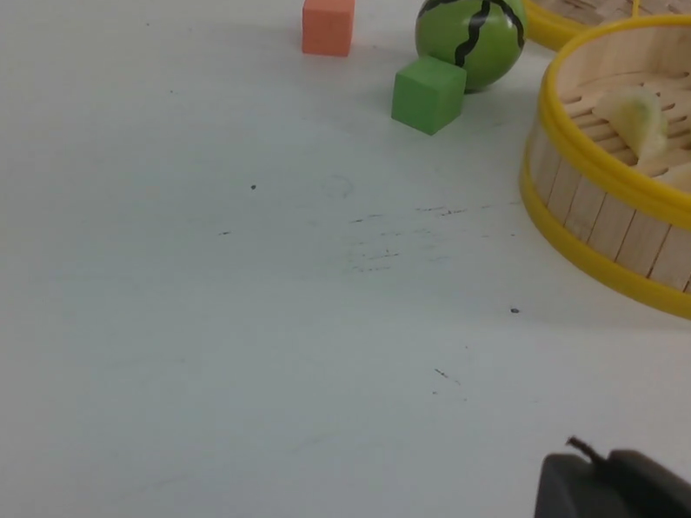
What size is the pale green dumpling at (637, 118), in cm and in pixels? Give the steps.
Physical size ≈ 4.8 cm
Endpoints: (612, 91), (665, 149)
Apparent size = √((665 - 612)² + (149 - 91)²) = 79 px
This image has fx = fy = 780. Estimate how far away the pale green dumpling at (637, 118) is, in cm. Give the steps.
Depth = focal length × physical size / apparent size = 780 × 4.8 / 79 = 47.4 cm
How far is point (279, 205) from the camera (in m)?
0.472
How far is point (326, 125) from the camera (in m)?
0.535
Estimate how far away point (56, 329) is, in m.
0.399
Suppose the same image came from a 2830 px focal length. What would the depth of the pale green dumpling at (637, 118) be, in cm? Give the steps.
Depth = focal length × physical size / apparent size = 2830 × 4.8 / 79 = 171.9 cm
